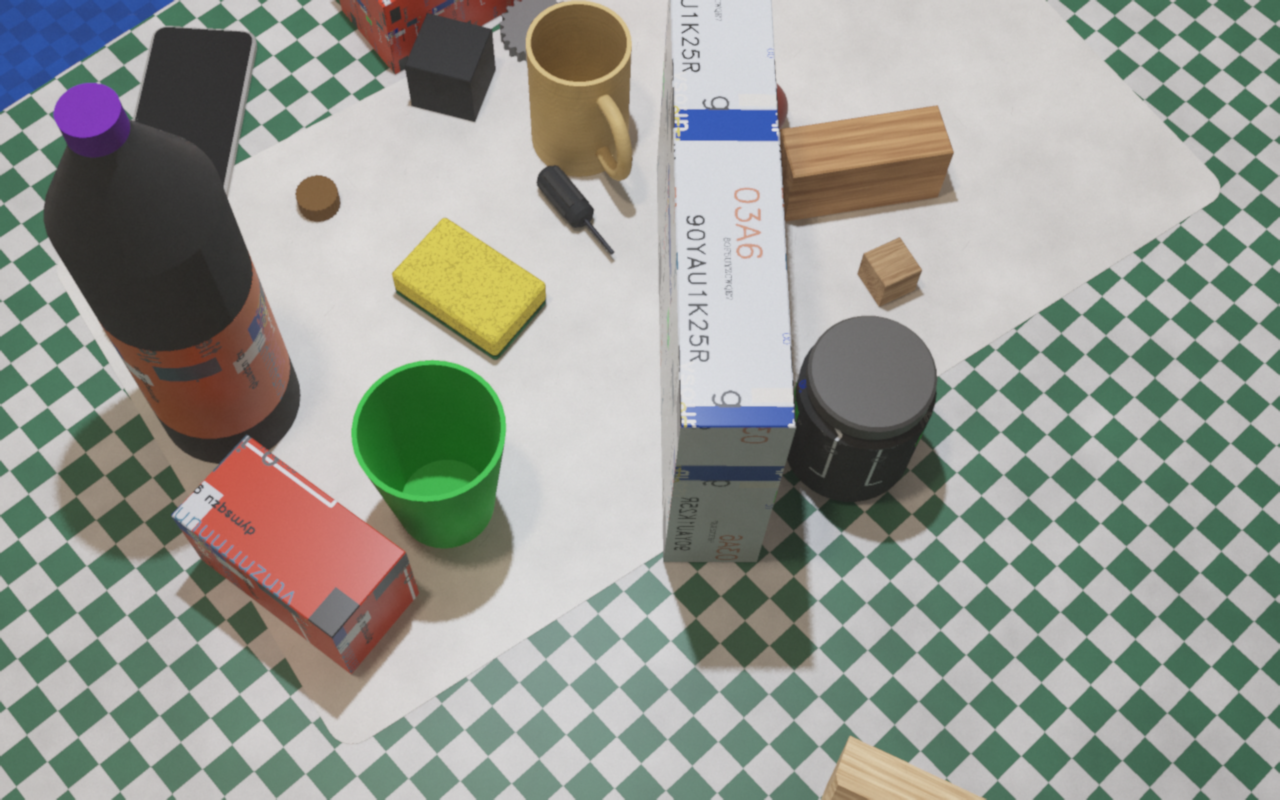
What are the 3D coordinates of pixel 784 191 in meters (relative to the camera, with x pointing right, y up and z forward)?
(0.096, 0.139, 1.039)

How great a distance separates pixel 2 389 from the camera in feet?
3.240

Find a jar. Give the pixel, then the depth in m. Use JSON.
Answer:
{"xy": [861, 407], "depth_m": 0.879}

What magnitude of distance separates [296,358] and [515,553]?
0.195 m

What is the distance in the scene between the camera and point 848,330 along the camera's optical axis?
900mm

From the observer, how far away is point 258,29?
3.649 feet

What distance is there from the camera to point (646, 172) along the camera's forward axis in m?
1.070

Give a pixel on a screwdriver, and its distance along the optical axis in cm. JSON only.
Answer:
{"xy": [568, 200], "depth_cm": 103.5}

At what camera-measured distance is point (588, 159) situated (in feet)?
3.441

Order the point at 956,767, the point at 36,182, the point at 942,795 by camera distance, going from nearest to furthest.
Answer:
the point at 942,795 < the point at 956,767 < the point at 36,182

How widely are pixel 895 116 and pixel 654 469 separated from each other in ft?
0.933

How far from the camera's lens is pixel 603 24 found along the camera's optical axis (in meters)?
1.013

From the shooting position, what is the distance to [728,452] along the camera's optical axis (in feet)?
2.615

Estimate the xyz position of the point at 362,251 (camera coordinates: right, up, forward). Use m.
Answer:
(-0.185, 0.099, 1.037)

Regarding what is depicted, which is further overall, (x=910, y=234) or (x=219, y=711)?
(x=910, y=234)

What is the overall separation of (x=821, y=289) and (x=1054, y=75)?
250 mm

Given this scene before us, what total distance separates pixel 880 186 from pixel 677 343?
0.990 feet

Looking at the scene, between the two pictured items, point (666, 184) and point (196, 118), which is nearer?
point (666, 184)

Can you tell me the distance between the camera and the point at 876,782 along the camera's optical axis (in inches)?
20.61
